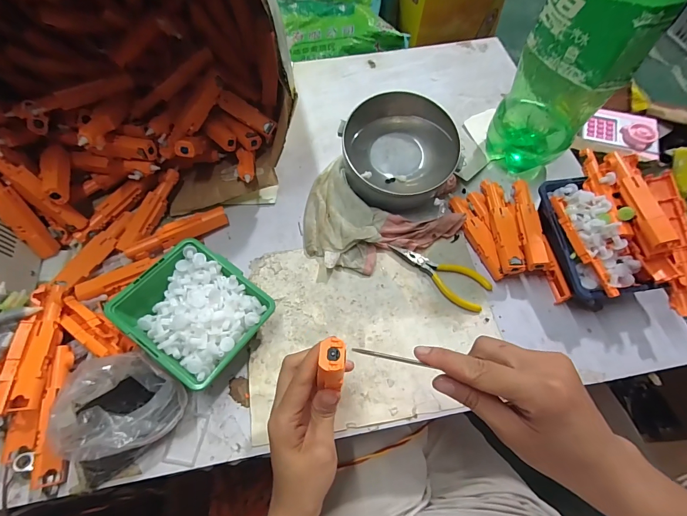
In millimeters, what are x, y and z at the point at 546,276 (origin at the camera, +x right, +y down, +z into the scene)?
(243, 22, 403)

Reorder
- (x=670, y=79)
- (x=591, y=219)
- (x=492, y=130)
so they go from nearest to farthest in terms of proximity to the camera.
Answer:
(x=591, y=219) < (x=492, y=130) < (x=670, y=79)

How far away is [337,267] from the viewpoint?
41.3 cm

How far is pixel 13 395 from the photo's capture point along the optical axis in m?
0.295

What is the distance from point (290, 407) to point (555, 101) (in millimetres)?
500

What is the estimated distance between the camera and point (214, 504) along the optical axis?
2.582ft

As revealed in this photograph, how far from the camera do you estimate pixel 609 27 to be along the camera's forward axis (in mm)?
297

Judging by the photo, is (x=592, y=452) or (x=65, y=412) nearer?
(x=592, y=452)

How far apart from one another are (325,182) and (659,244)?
0.363 metres

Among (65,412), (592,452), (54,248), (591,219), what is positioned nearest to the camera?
(592,452)

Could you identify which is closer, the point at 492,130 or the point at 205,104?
the point at 205,104

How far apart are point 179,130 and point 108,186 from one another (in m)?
0.118

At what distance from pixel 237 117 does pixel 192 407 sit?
33.8cm

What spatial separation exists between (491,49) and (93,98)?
2.017 feet

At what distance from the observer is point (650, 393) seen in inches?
35.53

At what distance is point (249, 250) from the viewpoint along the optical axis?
1.394 feet

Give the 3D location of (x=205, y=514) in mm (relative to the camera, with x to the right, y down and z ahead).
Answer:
(-311, 577, 760)

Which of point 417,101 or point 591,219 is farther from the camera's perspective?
point 417,101

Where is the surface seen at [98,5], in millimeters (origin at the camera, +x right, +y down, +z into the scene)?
(-275, -283, 379)

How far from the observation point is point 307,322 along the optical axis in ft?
1.246

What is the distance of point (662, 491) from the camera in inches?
8.06

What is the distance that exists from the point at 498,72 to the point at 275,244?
1.559 ft

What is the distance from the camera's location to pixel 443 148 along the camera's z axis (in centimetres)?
41.6
